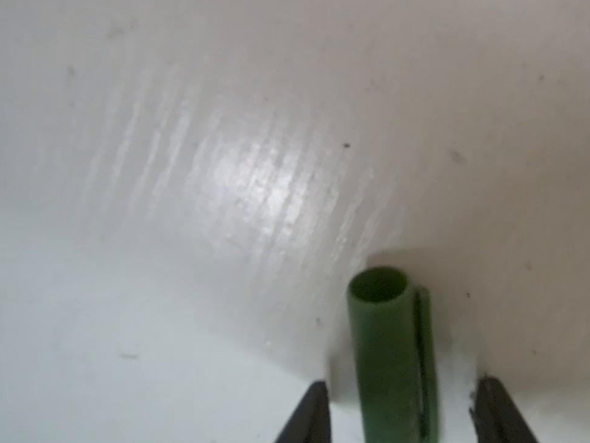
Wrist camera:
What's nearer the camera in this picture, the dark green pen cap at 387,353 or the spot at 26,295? The dark green pen cap at 387,353 is closest.
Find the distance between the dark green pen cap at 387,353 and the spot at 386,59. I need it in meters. Looks like 0.053 m.
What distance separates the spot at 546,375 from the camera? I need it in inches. Approximately 3.5 in.
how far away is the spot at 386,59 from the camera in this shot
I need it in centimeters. I'd say 6.8 cm.
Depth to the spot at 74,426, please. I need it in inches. The spot at 74,426 sits about 5.1 in away.
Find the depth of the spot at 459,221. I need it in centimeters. Its depth is about 7.8 cm.
